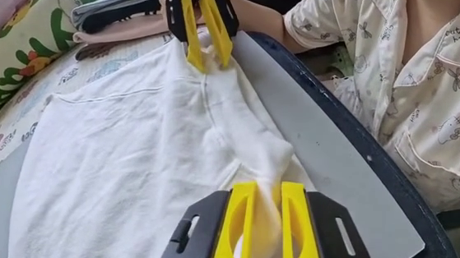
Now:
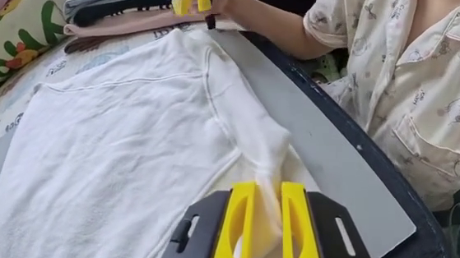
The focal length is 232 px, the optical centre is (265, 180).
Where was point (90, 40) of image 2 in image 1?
[100, 46]
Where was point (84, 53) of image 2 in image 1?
[95, 60]
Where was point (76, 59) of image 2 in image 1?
[87, 66]
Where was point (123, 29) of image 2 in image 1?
[131, 35]
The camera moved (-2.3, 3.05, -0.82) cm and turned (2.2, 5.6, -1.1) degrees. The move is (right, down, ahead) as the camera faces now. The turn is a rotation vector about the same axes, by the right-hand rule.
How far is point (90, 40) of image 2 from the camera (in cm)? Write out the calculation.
In image 1: (100, 46)
Lens distortion: too large to triangulate
Depth ≈ 63.2 cm
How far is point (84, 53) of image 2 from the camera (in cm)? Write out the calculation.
In image 1: (95, 60)
Lens distortion: too large to triangulate
Depth ≈ 61.5 cm
